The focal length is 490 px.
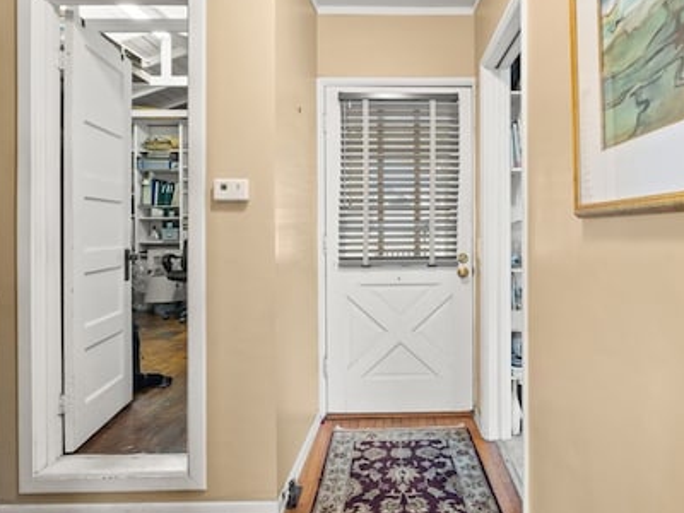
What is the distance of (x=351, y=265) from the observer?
10.5ft

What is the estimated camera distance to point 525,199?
5.98 feet

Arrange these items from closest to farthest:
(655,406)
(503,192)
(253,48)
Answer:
(655,406), (253,48), (503,192)

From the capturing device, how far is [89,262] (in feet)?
8.43

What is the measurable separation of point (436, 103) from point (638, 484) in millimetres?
2518

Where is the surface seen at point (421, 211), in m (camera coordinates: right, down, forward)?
(0.52, -0.29, 3.13)

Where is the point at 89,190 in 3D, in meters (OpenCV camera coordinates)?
(-1.20, -0.33, 2.55)

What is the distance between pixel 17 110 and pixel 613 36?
2.22 metres

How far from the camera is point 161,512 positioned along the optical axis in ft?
7.27

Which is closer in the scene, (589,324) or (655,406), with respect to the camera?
(655,406)

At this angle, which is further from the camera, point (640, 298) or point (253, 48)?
point (253, 48)

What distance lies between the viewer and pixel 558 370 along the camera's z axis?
1.49 metres

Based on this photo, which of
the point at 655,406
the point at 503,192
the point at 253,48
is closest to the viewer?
the point at 655,406

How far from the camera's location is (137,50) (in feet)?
18.9

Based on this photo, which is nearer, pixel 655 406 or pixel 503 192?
pixel 655 406

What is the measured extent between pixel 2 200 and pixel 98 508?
1.32 meters

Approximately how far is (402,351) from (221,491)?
1397 mm

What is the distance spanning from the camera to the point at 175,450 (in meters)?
2.73

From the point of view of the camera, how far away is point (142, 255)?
6.90m

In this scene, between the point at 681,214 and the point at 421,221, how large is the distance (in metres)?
2.32

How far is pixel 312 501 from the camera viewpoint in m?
2.29

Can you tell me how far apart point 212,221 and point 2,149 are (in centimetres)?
89

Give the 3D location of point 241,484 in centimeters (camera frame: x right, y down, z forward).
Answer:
(-40, 94, 218)
